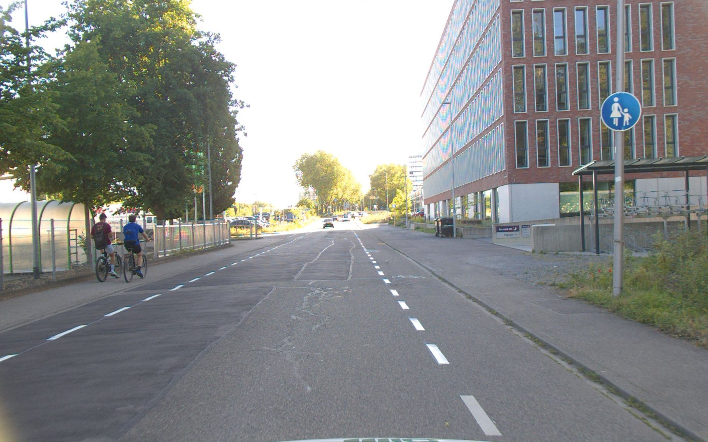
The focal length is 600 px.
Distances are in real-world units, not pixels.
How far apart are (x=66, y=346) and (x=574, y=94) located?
36157 mm

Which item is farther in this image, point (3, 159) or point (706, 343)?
point (3, 159)

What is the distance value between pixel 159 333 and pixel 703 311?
7.65m

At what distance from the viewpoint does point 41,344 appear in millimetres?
7934

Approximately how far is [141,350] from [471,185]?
47272 millimetres

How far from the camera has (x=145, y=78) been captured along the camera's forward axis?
25.1 m

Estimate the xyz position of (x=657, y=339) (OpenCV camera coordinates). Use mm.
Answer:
(3613, 1419, 7227)

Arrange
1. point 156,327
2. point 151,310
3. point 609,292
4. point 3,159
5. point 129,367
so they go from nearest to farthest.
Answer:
point 129,367 < point 156,327 < point 609,292 < point 151,310 < point 3,159

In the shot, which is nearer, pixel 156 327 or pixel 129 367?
pixel 129 367

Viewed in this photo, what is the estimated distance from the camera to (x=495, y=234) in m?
31.8

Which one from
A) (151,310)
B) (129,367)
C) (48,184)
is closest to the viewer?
(129,367)

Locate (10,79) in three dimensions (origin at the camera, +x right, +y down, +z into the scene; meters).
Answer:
(-8.14, -3.07, 13.88)

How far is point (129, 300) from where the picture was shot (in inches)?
493

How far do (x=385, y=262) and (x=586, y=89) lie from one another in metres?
24.6

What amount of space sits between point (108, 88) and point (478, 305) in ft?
53.0

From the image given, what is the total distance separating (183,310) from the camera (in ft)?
33.8

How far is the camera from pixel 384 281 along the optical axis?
14.2 m

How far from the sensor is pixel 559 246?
23663 millimetres

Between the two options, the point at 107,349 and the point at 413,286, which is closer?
the point at 107,349

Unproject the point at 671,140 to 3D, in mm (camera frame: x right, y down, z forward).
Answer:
(19977, -4679, 38157)

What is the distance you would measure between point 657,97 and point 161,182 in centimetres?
3095

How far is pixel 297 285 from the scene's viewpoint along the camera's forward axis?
13730mm

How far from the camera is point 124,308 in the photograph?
11.1 meters
